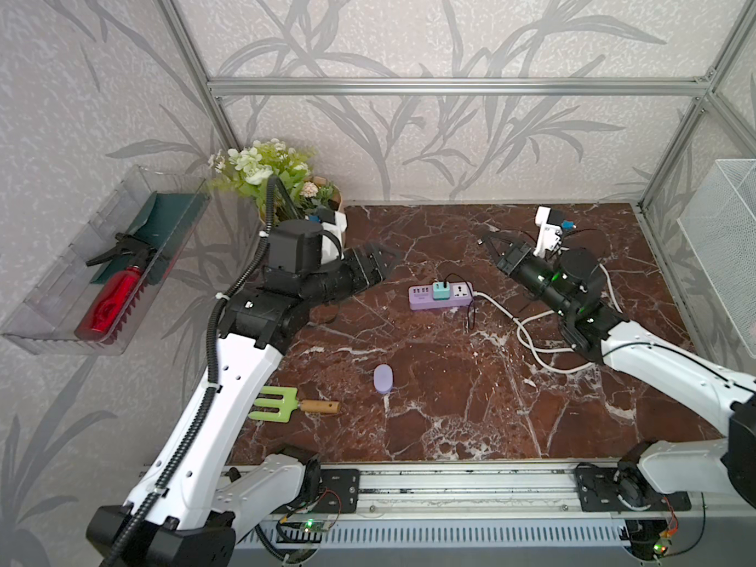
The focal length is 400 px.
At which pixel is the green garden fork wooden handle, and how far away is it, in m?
(306, 406), 0.835 m
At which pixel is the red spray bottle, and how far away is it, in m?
(116, 304), 0.600 m
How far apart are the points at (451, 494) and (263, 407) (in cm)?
42.3
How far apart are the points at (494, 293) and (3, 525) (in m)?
0.91
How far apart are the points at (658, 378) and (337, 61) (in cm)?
88.3
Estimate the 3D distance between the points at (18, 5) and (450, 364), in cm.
92.5
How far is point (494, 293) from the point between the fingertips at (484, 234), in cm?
32.1
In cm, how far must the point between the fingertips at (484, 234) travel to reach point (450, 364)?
33.7
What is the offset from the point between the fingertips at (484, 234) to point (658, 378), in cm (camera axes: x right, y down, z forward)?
19.8, 18.9, -23.2
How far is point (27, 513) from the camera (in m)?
0.56
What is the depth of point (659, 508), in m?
0.73
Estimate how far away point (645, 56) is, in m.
0.93
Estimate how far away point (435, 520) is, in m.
0.73
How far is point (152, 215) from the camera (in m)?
0.75
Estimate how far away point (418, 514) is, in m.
0.73
